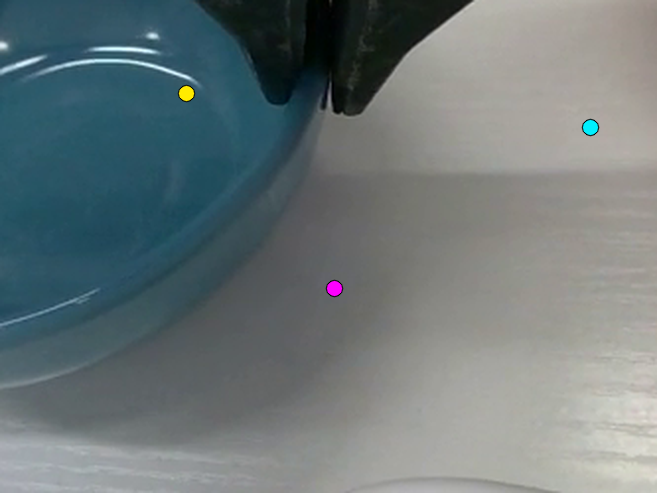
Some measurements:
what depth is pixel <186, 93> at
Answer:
6.7 in
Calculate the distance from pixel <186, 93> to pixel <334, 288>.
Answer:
2.2 in
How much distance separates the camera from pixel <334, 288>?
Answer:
6.1 in
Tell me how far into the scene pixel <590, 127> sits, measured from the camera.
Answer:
6.5 in
